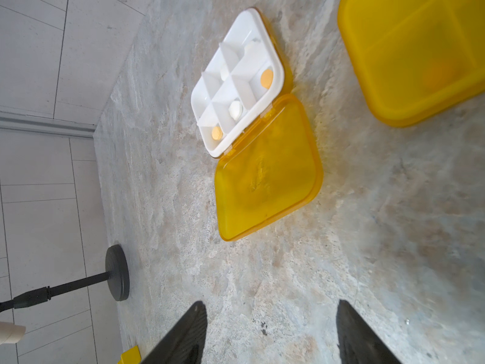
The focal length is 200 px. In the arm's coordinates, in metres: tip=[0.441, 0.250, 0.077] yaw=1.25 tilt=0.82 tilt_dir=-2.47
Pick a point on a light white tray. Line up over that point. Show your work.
Light white tray: pixel (215, 94)
Spot straight below the gripper: (326, 269)
Error right in the picture ~ -0.097 m
Error up in the picture ~ 0.126 m
Picture right, in the arm's axes = (cos(yaw), sin(yaw)) = (cos(1.25), sin(1.25)) = (0.315, 0.949)
Picture up, in the arm's axes = (-sin(yaw), cos(yaw)) = (-0.949, 0.315)
Move = error right * picture right + error up * picture up = -0.097 * (0.315, 0.949) + 0.126 * (-0.949, 0.315) = (-0.150, -0.052) m
New position = tip + move = (0.441, 0.250) + (-0.150, -0.052) = (0.291, 0.198) m
Length of the move = sqrt((-0.150)**2 + (-0.052)**2) = 0.159 m
Already lined up (within 0.02 m)? 0.159 >= 0.02, so no
